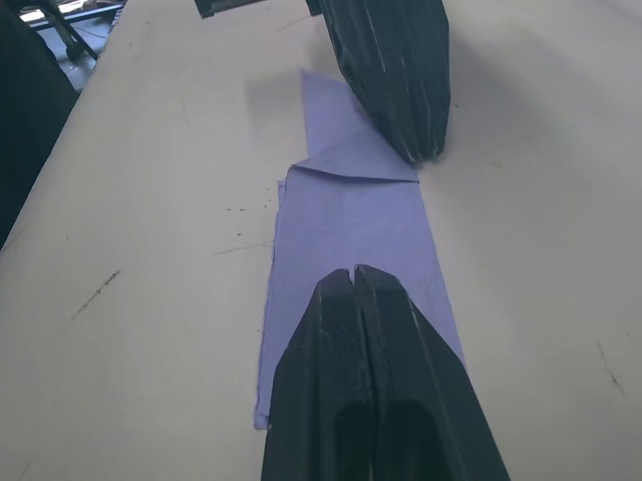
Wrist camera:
In camera coordinates, point (292, 100) has a depth of 16.3 cm.
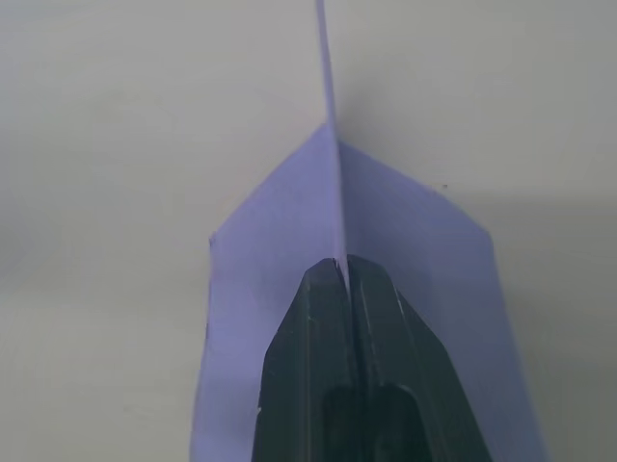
In camera coordinates, point (268, 277) has a depth of 11.1 cm.
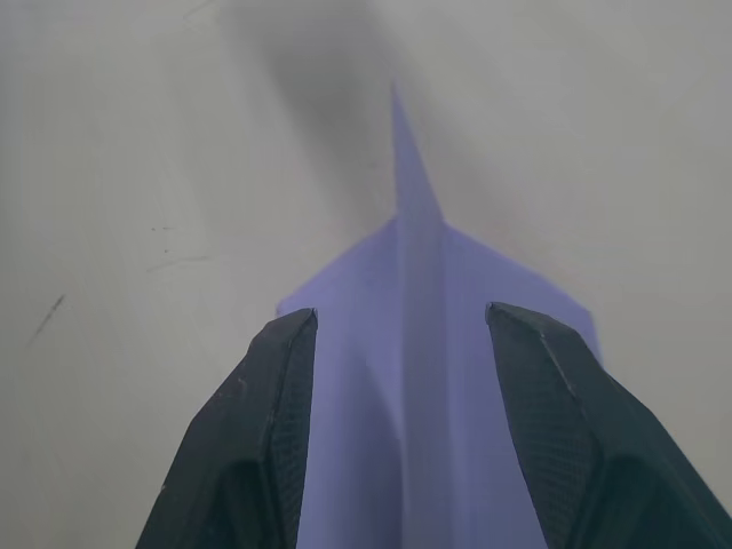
In camera coordinates, point (382, 63) has a depth of 19.5 cm.
